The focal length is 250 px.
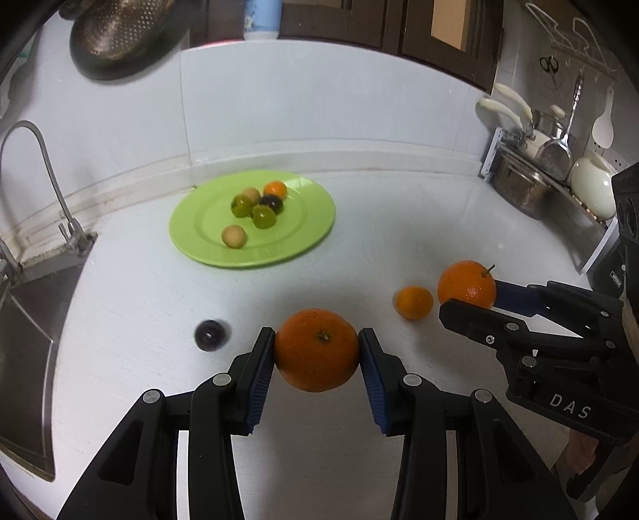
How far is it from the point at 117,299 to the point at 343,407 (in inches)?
10.19

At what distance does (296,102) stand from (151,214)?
0.978ft

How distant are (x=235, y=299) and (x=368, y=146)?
38.2 centimetres

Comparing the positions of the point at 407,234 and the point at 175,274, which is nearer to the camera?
the point at 175,274

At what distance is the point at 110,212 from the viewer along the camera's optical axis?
0.326 metres

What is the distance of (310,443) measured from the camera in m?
0.144

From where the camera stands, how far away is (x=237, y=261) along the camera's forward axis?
0.781 feet

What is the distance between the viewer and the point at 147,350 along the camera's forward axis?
177mm

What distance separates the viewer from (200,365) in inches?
7.00

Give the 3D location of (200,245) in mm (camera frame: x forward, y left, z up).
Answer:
(256, 132, 29)

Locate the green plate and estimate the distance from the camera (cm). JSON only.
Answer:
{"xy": [191, 236], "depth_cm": 26.4}

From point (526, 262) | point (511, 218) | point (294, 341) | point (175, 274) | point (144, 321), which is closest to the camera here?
point (294, 341)

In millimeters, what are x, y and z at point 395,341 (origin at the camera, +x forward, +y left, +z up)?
(207, -71, -63)

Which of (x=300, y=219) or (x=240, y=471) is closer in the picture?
(x=240, y=471)

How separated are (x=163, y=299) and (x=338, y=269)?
0.625ft

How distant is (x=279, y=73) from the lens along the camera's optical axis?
288 mm

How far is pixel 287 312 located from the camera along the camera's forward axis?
0.729 feet

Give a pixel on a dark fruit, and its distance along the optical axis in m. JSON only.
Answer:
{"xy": [210, 335], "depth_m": 0.176}

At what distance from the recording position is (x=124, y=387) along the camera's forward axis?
5.85 inches
